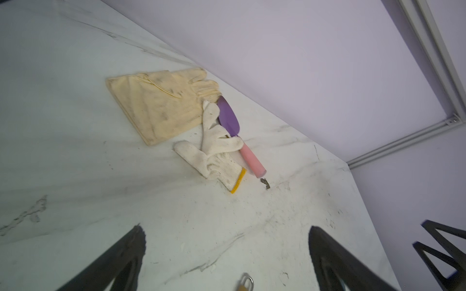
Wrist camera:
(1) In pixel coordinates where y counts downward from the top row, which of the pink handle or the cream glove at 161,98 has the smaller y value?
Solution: the cream glove
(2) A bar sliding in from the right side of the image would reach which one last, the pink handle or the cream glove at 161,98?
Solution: the cream glove
